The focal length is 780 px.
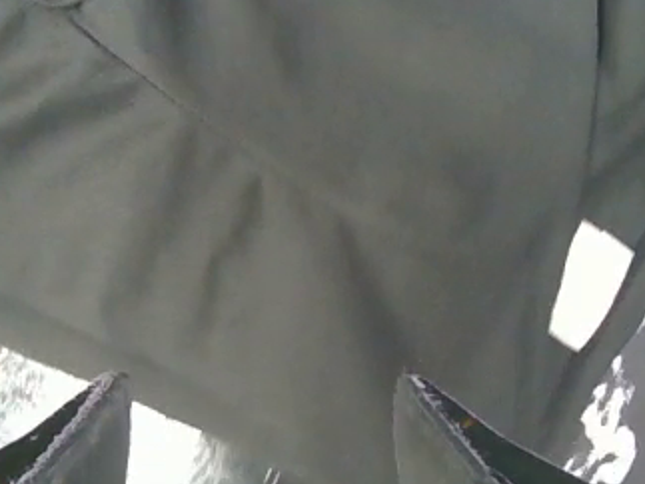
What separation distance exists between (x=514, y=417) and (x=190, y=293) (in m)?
0.121

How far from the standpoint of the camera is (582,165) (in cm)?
26.9

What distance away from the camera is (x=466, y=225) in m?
0.267

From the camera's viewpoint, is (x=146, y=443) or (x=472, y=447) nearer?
(x=472, y=447)

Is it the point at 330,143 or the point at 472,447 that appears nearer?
the point at 472,447

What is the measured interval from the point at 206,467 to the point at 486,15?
178 millimetres

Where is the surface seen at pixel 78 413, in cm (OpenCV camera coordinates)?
(-3.8, 2.7, 11.9)

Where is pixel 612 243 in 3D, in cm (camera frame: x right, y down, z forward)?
(9.8, 0.1, 27.3)

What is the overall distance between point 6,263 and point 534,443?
192mm

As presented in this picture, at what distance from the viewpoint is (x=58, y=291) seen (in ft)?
0.841

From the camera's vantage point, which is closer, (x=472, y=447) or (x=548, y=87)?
(x=472, y=447)

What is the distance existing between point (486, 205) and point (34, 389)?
16.5cm

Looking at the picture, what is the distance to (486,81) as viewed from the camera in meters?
0.264

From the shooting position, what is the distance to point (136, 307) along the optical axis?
25.9 centimetres

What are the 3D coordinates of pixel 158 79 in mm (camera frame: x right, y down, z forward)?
(-53, -52, 253)

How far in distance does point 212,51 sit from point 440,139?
0.261 ft

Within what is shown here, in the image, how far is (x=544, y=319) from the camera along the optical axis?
0.273 metres

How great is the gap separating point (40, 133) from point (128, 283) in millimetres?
56

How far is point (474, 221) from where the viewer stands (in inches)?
10.53

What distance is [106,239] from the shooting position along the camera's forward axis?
25.6cm

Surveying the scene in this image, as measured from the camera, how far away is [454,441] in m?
0.108
